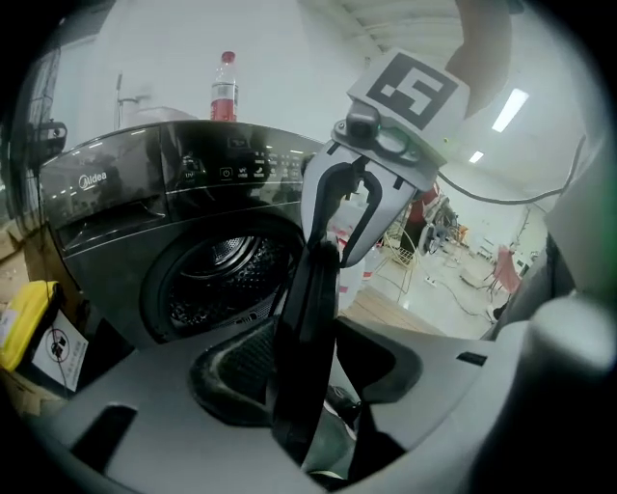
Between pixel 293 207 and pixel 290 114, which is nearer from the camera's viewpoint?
pixel 293 207

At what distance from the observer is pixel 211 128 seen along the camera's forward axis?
14.3 cm

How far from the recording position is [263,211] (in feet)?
0.865

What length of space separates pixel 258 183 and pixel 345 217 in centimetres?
136.0

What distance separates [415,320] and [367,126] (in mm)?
1629

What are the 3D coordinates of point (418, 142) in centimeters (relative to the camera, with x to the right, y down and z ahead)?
(8.3, -7.8, 7.8)

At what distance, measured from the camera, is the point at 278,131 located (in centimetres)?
21.3

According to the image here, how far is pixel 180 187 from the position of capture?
15.2cm

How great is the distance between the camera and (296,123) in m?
0.938

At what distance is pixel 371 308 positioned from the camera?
1.224 metres

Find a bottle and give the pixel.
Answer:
[224,87]

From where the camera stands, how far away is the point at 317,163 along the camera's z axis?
0.136 m

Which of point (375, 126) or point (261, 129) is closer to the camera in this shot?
point (375, 126)

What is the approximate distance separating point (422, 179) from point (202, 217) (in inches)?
10.69

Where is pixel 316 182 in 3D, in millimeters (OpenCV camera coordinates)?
(9, -64, 137)

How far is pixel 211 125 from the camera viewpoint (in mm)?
141

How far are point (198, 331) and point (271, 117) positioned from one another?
1.246 meters

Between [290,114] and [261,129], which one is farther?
[290,114]
